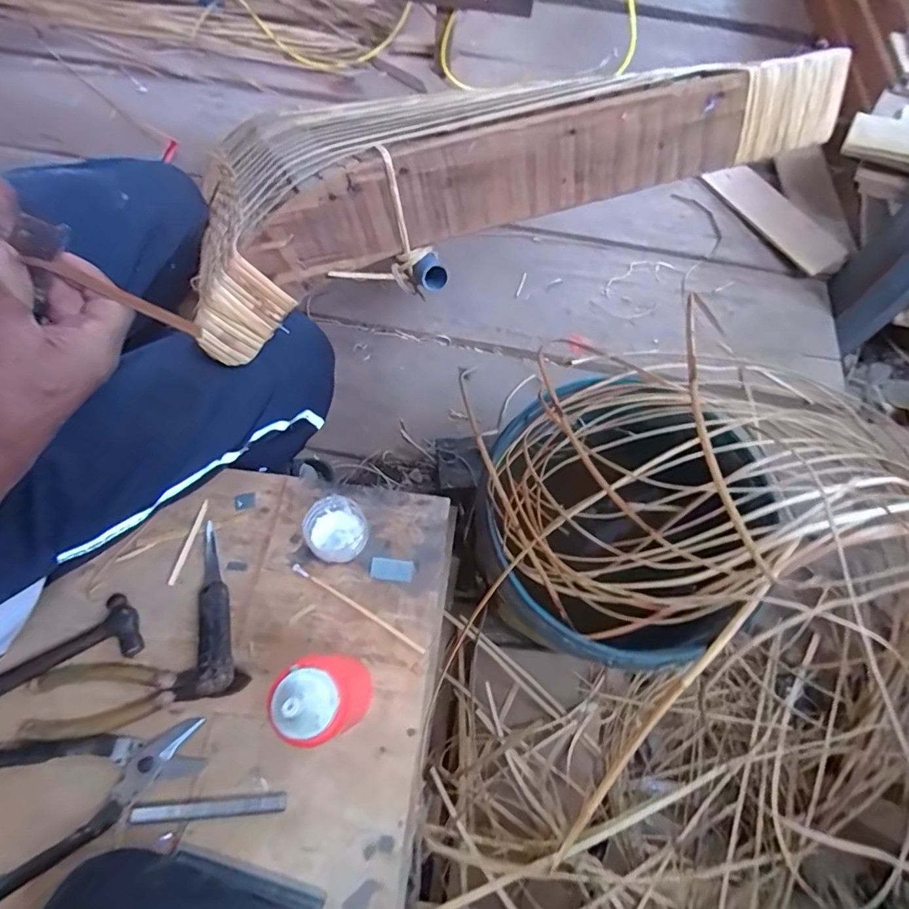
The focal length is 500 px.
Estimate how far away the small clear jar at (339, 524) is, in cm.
45.9
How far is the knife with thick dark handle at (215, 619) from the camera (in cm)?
42.8
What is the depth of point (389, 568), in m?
0.462
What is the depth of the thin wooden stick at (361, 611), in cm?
44.8
